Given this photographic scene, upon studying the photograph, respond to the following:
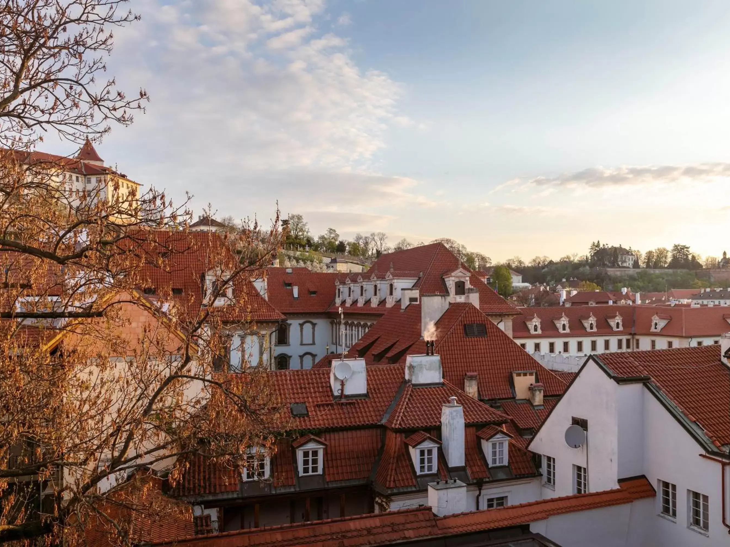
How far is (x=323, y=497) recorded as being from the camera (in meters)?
14.5

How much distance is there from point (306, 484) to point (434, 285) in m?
25.7

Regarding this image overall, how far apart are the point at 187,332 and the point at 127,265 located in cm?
116

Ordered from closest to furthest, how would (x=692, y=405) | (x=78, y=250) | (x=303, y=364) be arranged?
(x=78, y=250), (x=692, y=405), (x=303, y=364)

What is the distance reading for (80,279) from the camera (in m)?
8.19

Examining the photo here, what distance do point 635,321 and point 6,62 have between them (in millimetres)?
60254

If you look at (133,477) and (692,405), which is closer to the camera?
(133,477)

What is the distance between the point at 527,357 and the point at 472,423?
25.0 ft

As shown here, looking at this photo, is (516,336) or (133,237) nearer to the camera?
(133,237)

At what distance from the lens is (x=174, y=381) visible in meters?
8.37

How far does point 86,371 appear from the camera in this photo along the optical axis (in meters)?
11.6

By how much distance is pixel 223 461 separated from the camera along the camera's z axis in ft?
26.2

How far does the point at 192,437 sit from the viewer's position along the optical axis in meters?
8.01

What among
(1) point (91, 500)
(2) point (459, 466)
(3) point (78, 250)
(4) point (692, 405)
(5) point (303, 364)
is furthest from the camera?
(5) point (303, 364)

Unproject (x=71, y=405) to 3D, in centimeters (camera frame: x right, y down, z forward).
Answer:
(-362, 163, 727)

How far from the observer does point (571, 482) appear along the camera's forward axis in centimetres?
1401

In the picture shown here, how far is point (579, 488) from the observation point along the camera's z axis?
13.8 m

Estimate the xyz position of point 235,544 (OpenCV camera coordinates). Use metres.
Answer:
(-1.98, 4.15, 8.95)

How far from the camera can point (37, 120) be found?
24.5ft

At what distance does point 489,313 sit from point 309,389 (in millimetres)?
22446

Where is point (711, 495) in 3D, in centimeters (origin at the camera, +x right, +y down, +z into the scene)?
(684, 440, 1127)

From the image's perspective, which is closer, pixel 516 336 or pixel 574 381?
pixel 574 381

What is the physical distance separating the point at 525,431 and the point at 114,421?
47.6ft
